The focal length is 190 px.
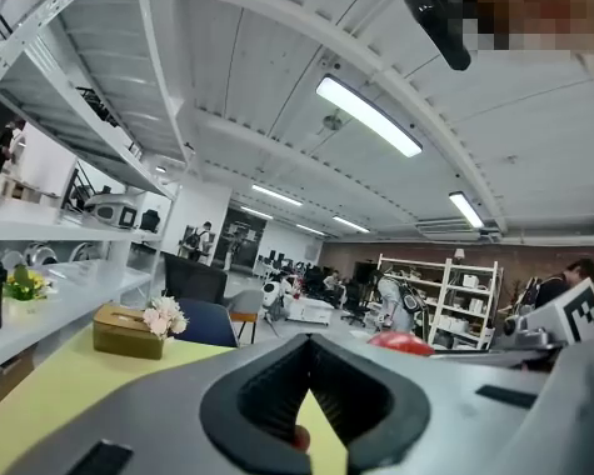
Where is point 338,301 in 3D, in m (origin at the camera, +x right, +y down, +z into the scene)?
(1.048, 1.643, 4.572)

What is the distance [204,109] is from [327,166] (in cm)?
218.1

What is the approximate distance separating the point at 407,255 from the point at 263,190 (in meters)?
3.933

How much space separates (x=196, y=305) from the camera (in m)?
0.888

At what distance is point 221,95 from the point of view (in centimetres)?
205.2

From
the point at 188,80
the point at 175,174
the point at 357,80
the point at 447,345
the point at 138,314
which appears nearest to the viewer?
the point at 138,314

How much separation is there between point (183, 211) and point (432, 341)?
691.9 centimetres

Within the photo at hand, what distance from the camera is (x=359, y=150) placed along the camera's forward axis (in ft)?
8.286

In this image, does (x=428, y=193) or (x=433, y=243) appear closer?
(x=428, y=193)

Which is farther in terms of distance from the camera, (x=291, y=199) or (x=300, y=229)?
(x=300, y=229)

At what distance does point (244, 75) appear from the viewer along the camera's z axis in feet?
5.550

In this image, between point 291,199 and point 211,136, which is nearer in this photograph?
point 211,136

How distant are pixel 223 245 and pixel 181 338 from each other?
15.833ft

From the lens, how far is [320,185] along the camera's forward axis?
397.3cm

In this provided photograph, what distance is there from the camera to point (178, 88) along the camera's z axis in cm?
166.3

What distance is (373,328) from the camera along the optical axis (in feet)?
13.590

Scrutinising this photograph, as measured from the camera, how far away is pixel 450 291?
128.65 inches

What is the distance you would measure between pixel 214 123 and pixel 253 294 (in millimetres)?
2533

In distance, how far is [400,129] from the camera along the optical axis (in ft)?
4.781

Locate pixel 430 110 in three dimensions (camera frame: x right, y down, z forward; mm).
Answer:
(1257, -1217, 1361)

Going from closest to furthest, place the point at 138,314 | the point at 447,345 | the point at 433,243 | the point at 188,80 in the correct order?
the point at 138,314 < the point at 188,80 < the point at 447,345 < the point at 433,243

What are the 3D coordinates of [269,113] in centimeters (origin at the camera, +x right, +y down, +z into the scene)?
(-37.3, -166.7, 225.4)

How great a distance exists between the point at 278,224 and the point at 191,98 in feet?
11.528
